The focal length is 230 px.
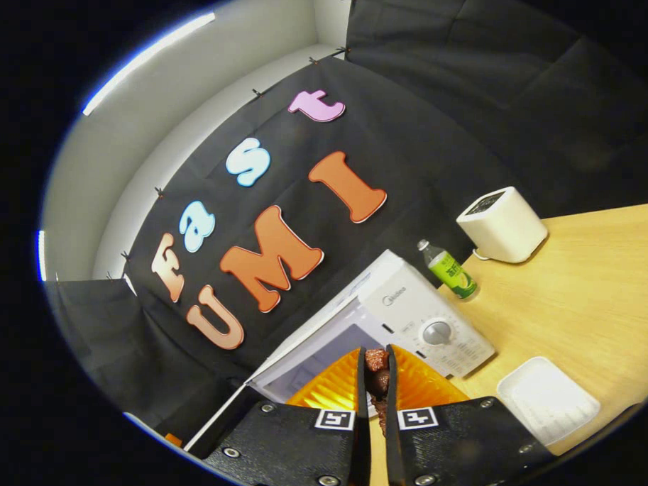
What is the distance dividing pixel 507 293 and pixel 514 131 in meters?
0.70

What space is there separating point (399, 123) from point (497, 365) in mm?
992

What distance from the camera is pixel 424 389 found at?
2.76 inches

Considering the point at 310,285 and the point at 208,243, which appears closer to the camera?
the point at 310,285

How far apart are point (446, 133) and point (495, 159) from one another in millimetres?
254

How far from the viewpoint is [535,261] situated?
0.32 m

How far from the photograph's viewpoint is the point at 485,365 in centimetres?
23.9

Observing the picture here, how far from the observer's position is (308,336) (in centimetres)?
32.2

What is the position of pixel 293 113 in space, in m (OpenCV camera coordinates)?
(-0.183, -0.693, 0.911)

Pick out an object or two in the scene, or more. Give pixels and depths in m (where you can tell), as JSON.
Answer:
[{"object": "table", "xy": [613, 298]}, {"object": "food", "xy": [377, 372], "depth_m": 0.098}, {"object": "white box-shaped appliance", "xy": [502, 224], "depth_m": 0.363}]

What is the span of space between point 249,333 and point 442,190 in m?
1.06

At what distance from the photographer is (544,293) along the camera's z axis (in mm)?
238

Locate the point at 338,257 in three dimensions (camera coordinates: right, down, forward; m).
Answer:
(0.055, 0.060, 0.836)

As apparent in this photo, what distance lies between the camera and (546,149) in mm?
435

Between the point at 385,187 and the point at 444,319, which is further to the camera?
the point at 385,187

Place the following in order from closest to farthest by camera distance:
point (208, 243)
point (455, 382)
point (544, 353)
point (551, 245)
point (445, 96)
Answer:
point (544, 353)
point (455, 382)
point (551, 245)
point (445, 96)
point (208, 243)

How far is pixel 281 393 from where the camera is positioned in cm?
34.3

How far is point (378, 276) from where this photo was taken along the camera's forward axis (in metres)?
0.30
